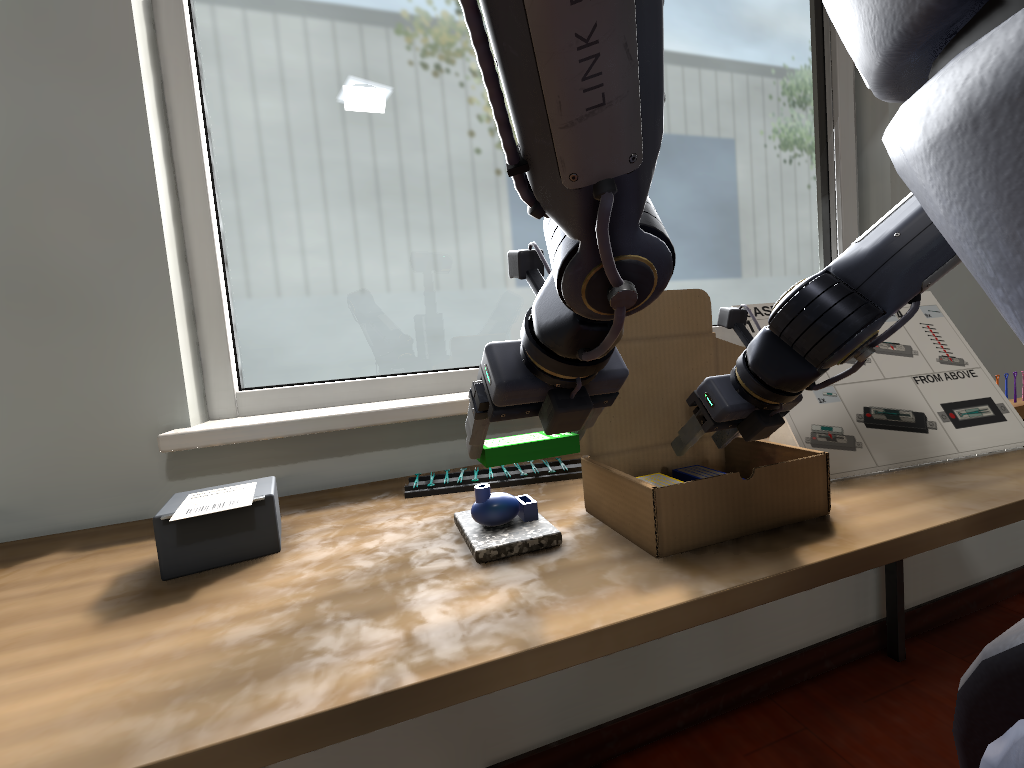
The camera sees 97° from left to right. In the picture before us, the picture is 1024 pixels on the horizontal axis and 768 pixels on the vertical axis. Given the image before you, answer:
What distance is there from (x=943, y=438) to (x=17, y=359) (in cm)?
142.6

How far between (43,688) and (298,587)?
0.18 meters

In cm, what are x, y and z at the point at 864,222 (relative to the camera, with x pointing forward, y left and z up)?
(133.8, -104.8, 48.0)

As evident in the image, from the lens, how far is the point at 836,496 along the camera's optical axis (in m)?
0.58

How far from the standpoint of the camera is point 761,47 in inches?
128.94

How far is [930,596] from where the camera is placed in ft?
4.57

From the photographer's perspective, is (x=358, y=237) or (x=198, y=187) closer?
(x=198, y=187)

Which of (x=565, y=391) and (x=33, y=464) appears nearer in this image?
(x=565, y=391)

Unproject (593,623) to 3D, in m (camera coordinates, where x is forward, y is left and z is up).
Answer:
(0.360, -0.065, -0.191)

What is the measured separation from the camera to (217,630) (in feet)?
1.30

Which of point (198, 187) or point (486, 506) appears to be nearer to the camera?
point (486, 506)

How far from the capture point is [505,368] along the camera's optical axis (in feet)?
1.10

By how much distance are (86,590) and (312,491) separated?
0.35 metres

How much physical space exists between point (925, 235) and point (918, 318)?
0.57 m

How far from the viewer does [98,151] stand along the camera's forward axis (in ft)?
2.34

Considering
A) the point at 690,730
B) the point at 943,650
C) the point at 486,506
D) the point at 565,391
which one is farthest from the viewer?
the point at 943,650

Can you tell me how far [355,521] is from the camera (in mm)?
642

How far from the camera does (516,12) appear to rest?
159 mm

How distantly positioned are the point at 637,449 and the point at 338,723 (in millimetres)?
453

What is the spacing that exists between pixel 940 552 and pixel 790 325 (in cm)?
156.7

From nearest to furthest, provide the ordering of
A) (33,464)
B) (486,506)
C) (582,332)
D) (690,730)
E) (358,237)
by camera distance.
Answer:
(582,332), (486,506), (33,464), (690,730), (358,237)

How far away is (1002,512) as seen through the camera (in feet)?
1.67

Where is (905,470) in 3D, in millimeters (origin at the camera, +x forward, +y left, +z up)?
(654, -572, -126)
